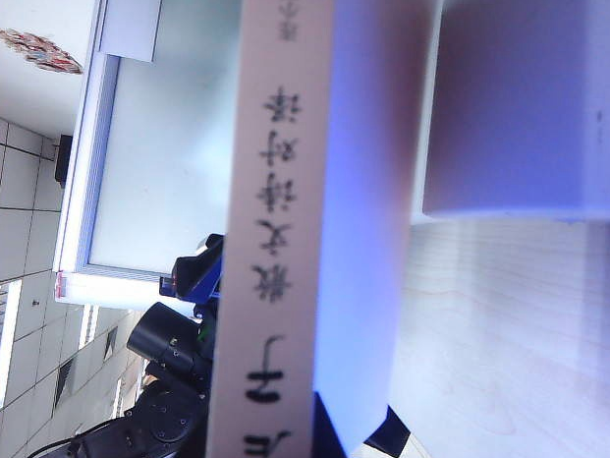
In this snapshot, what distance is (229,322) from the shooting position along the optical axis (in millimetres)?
73

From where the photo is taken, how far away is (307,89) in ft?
0.248

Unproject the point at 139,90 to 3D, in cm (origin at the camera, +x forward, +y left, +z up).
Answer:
(79.1, 28.9, 24.2)

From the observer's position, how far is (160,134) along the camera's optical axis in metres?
0.800

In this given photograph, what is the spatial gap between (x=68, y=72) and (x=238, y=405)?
260.6cm

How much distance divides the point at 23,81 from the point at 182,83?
225.4 centimetres

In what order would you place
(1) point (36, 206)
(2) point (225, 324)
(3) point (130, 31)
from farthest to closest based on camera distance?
(1) point (36, 206) → (3) point (130, 31) → (2) point (225, 324)

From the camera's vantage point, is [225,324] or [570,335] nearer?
[225,324]

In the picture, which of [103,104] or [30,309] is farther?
[30,309]

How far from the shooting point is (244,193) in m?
0.074

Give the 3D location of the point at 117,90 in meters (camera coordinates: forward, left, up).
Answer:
(0.785, 0.325, 0.239)

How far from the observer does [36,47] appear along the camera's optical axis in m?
1.945

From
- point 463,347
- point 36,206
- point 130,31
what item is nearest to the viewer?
point 463,347

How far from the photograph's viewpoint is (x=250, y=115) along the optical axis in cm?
7.4

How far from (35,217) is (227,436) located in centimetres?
502.0

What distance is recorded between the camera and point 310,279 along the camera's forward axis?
7.5cm

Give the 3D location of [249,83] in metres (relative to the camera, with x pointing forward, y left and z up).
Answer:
(0.074, 0.009, 0.024)

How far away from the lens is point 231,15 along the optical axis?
0.812 metres

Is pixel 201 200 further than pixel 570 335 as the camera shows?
Yes

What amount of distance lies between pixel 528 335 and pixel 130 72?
2.535ft

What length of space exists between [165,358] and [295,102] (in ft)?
1.548

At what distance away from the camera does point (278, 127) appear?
0.245ft
